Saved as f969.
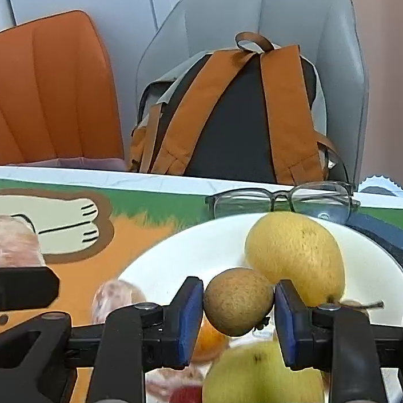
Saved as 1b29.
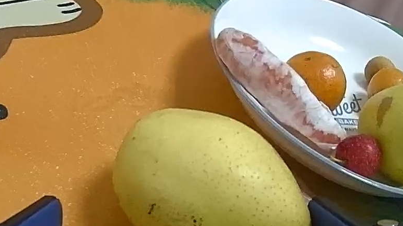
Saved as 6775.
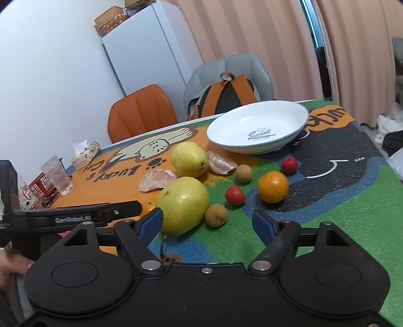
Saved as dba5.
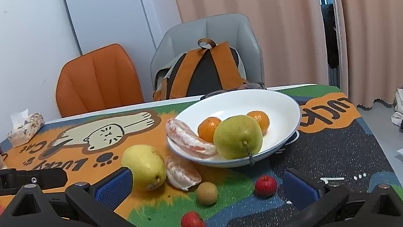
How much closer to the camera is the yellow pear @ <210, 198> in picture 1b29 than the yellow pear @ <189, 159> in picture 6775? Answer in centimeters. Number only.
16.4

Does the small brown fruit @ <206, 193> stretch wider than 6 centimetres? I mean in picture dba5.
Nope

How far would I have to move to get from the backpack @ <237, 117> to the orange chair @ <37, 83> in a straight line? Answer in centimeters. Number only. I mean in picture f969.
68.0

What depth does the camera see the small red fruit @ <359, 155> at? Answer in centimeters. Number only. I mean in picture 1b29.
18.6

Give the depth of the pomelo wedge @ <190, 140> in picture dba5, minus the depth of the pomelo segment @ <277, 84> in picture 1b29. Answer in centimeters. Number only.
14.2

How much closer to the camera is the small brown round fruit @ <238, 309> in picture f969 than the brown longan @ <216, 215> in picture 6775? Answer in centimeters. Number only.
8.3

